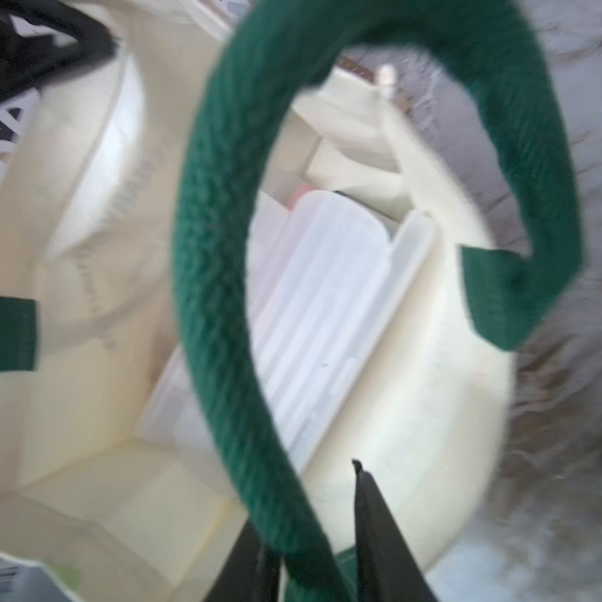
How far is it, along the gripper's heading, from the fingertips to the cream canvas bag seen at column 75, row 417? No need to be exact. Write numbers in words.
eleven centimetres
Is the gripper going to be short of the translucent ribbed pencil case seen at column 330, row 291 even after moving 26 centimetres in the direction it points? Yes or no?
no
Give me the side offset to the cream canvas bag seen at column 75, row 417, measured from the fingertips. No need to be exact. Write numbers in words.
left: seventeen centimetres
